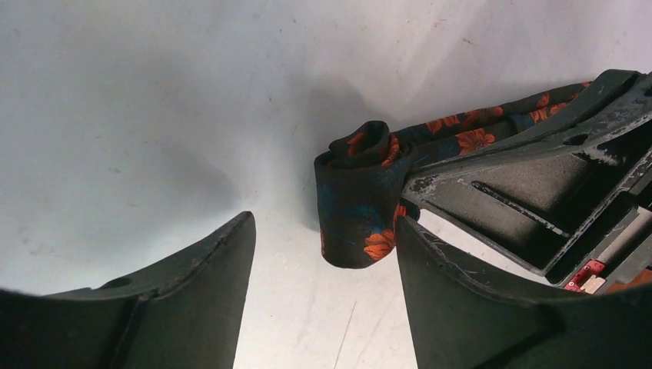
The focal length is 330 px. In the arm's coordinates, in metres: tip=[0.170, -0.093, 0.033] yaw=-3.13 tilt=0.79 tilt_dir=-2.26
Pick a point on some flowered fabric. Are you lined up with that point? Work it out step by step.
Flowered fabric: pixel (363, 167)
Spot straight below the gripper: (322, 224)
Offset right in the image: about 0.015 m
Offset up in the image: about 0.026 m
Image right, in the arm's axes = (cos(yaw), sin(yaw)) = (cos(-3.13), sin(-3.13)) = (-1.000, -0.012)
Image up, in the arm's axes = (-sin(yaw), cos(yaw)) = (0.012, -1.000)
Move = offset right * image right + offset up * image up = 0.015 * (-1.000, -0.012) + 0.026 * (0.012, -1.000) = (-0.015, -0.026) m
Target = tip + move = (0.170, -0.093) + (-0.015, -0.026) = (0.155, -0.119) m
Distance to move = sqrt((-0.015)^2 + (-0.026)^2) = 0.030 m
Lined up (within 0.02 m)? 0.030 >= 0.02, so no
